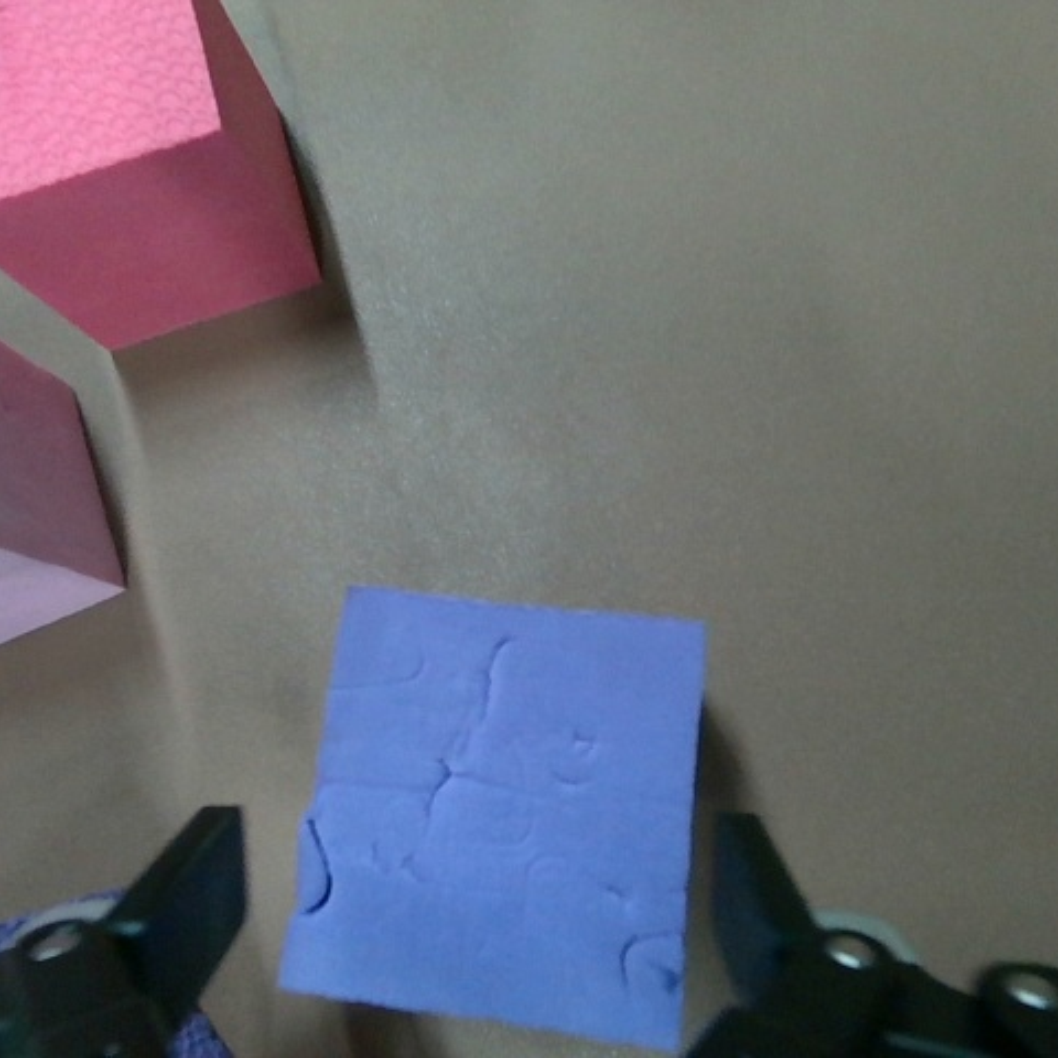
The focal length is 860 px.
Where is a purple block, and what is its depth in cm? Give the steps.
Position in the image: (494, 869)
Endpoints: (478, 1016), (534, 610)
Size in pixels = √((534 - 478)² + (1016 - 610)²) = 410 px
Actual size ≈ 6.0 cm
Distance from the camera = focal length × actual size / size in pixels = 860 × 6.0 / 410 = 12.6 cm
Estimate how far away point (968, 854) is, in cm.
17.5
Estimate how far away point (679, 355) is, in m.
0.207
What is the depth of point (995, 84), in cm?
21.6
